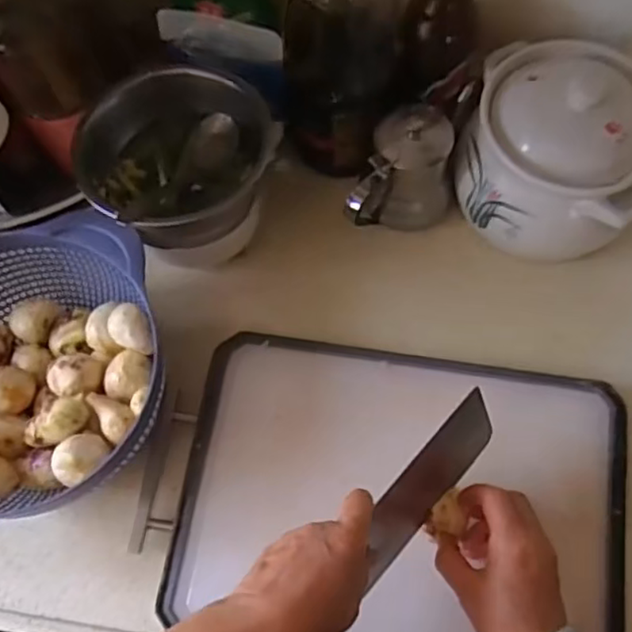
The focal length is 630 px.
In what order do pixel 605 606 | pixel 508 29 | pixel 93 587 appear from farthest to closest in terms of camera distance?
pixel 508 29 > pixel 93 587 > pixel 605 606

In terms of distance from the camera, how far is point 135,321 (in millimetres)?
519

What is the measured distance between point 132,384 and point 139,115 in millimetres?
247

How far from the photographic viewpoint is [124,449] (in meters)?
0.484

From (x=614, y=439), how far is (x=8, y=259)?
557 mm

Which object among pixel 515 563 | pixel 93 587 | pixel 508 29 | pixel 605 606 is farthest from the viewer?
pixel 508 29

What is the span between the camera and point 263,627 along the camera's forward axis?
13.45 inches

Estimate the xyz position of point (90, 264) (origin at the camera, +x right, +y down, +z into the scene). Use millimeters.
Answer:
(-196, -42, 570)

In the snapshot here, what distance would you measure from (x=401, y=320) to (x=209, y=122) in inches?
9.98

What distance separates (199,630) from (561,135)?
470 mm

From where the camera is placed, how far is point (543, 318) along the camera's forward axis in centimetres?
60.6

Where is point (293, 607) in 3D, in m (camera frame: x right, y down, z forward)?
(-0.013, 0.171, 0.354)

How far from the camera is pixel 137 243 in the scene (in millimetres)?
533

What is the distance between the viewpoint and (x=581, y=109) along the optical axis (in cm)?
53.2

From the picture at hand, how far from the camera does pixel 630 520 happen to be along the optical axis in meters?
0.543

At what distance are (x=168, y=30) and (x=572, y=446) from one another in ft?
1.630

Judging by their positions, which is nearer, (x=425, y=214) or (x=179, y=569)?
(x=179, y=569)

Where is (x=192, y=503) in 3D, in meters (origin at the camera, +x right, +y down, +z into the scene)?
(-0.106, 0.164, 0.537)

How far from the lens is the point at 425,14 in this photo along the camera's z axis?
55.3 centimetres

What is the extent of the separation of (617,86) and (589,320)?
203 millimetres

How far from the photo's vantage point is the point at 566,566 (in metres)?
0.482

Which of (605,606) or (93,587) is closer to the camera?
(605,606)
